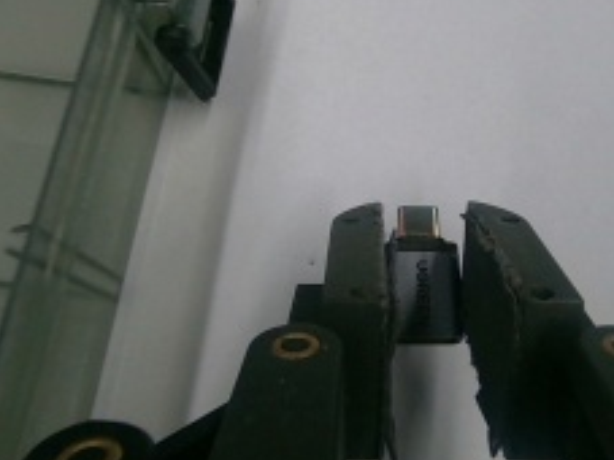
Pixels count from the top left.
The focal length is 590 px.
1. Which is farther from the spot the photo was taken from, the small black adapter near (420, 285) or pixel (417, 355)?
pixel (417, 355)
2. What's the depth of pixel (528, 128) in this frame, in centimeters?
about 14 cm
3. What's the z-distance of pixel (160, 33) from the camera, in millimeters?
about 117 mm
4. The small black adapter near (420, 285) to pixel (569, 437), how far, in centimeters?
about 3 cm
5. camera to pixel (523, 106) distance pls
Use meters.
about 0.14 m
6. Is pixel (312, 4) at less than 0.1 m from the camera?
no
